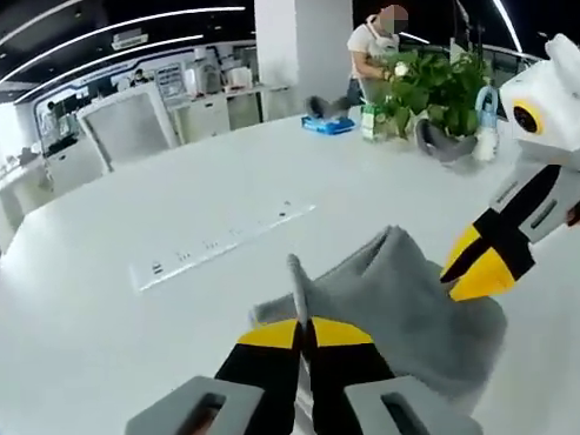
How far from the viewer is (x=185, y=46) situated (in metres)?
4.901

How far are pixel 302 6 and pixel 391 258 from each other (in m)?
3.536

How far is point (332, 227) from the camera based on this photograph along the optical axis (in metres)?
0.342

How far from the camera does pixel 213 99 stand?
7.556 feet

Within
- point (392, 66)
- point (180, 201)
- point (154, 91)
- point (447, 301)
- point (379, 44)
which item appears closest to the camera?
point (447, 301)

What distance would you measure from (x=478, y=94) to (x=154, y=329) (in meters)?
0.778

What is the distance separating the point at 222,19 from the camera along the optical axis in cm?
448.1

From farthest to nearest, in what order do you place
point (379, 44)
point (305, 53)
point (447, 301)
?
1. point (305, 53)
2. point (379, 44)
3. point (447, 301)

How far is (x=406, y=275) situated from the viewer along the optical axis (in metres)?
0.207

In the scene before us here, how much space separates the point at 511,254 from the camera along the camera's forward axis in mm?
111

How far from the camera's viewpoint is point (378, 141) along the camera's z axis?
653 millimetres

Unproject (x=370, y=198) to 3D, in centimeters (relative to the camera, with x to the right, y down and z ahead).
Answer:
(13.3, -3.2, 40.0)

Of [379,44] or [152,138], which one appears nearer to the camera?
[152,138]

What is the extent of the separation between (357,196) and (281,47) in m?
3.388

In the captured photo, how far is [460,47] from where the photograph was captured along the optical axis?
43.89 inches

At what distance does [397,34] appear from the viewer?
1.220 metres

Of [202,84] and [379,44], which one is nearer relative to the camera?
[379,44]

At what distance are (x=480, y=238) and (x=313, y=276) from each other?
177mm

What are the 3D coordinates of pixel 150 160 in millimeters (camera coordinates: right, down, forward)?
(-460, -177, 704)

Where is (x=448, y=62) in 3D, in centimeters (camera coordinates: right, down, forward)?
(39.2, -39.1, 44.2)

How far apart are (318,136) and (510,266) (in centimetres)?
66.7

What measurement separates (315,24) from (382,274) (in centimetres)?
356.1

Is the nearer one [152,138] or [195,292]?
[195,292]
